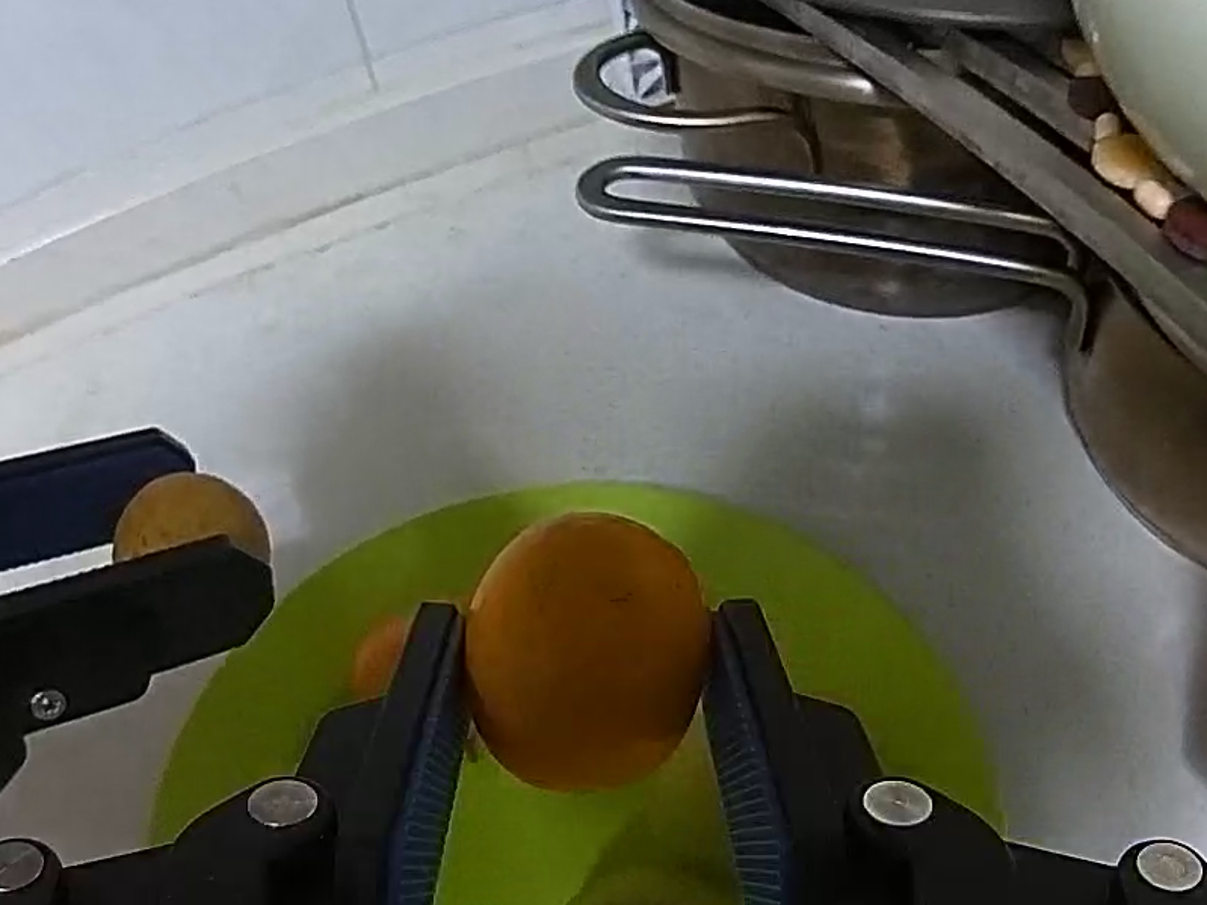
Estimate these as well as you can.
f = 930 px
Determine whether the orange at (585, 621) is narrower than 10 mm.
Nope.
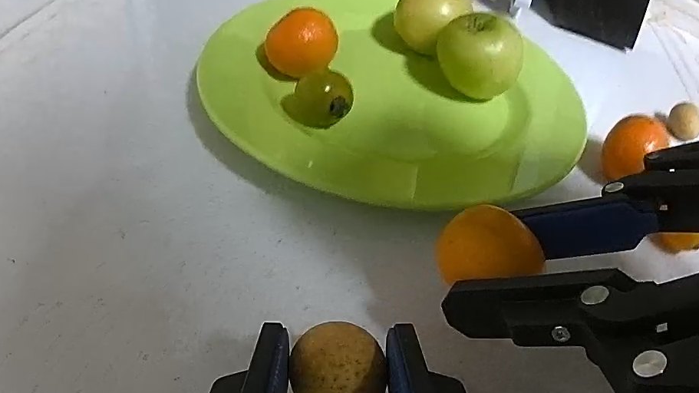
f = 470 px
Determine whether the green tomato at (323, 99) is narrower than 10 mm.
Nope.
